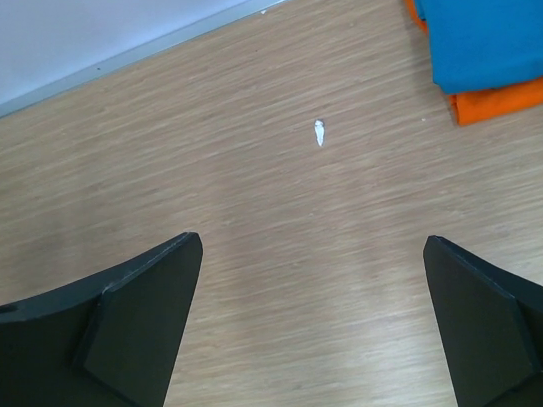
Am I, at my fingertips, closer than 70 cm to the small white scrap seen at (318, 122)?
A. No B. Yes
B
